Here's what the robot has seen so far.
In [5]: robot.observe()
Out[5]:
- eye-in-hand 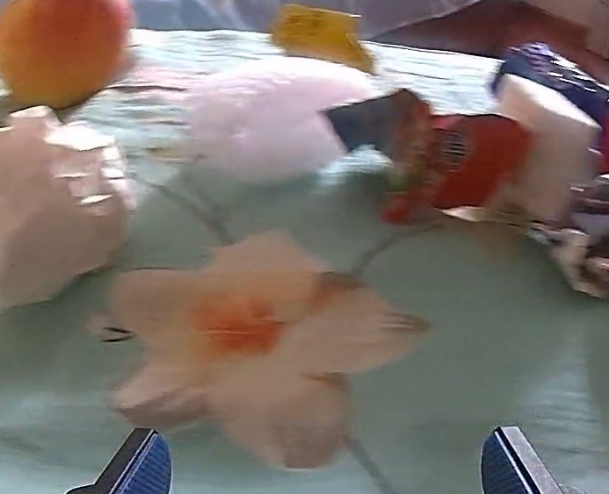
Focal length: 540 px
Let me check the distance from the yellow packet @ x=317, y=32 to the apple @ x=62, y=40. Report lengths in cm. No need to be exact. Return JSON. {"estimate_cm": 15}
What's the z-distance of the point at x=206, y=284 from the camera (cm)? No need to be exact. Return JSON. {"estimate_cm": 20}
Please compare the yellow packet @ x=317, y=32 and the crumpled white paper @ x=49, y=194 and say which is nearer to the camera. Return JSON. {"estimate": "crumpled white paper"}
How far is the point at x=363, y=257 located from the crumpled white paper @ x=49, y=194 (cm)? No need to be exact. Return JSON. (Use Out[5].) {"estimate_cm": 12}
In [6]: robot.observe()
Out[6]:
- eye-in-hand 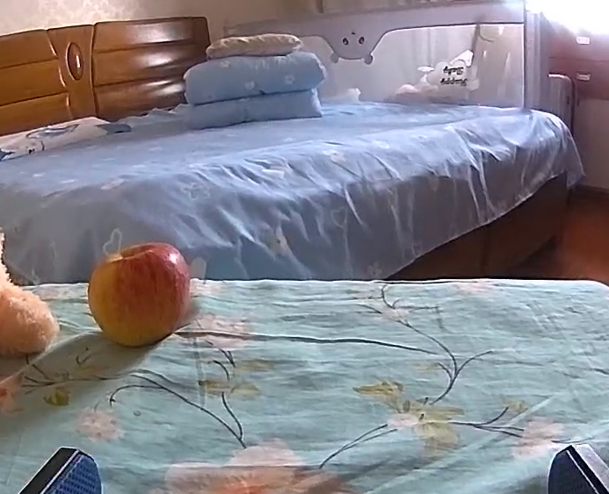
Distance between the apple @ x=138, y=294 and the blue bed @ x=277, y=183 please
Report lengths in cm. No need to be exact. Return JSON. {"estimate_cm": 46}
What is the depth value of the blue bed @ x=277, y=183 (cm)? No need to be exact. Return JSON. {"estimate_cm": 85}
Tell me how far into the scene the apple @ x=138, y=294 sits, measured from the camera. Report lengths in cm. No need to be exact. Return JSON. {"estimate_cm": 43}
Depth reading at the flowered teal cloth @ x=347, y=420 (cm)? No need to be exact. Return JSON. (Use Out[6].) {"estimate_cm": 33}
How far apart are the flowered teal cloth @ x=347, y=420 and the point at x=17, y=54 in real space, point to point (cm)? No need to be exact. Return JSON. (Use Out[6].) {"estimate_cm": 261}
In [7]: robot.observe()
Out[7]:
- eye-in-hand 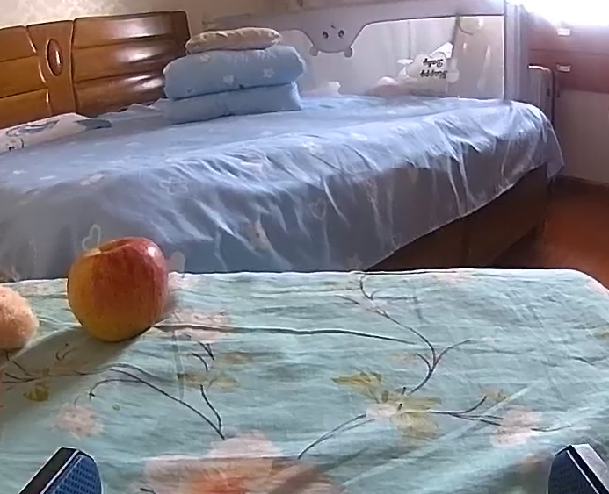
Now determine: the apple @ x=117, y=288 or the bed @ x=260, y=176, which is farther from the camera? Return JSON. {"estimate": "bed"}
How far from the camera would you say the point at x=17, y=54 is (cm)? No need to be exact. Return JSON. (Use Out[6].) {"estimate_cm": 225}
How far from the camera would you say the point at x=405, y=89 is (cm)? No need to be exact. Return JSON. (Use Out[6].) {"estimate_cm": 234}
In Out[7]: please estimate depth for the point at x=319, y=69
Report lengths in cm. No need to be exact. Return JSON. {"estimate_cm": 260}
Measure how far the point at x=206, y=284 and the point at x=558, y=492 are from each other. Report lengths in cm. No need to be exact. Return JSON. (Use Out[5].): {"estimate_cm": 15}
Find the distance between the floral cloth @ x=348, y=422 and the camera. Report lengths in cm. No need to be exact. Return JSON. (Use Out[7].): {"estimate_cm": 32}
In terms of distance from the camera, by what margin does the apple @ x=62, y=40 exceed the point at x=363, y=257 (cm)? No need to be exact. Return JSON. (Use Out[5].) {"estimate_cm": 6}
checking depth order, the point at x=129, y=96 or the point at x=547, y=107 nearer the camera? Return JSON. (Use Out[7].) {"estimate": "point at x=547, y=107"}
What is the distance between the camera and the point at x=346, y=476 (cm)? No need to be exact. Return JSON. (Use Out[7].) {"estimate_cm": 28}
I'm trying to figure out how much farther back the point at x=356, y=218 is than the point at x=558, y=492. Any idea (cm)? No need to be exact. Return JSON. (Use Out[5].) {"estimate_cm": 16}
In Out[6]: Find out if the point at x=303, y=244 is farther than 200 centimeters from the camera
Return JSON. {"estimate": false}
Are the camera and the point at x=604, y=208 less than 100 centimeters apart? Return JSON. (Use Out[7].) {"estimate": false}
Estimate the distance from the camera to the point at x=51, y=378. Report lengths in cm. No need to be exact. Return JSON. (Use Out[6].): {"estimate_cm": 40}
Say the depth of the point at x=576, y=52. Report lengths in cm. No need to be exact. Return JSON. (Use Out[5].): {"estimate_cm": 212}
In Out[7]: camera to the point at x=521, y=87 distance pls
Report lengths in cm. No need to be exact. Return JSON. {"estimate_cm": 198}
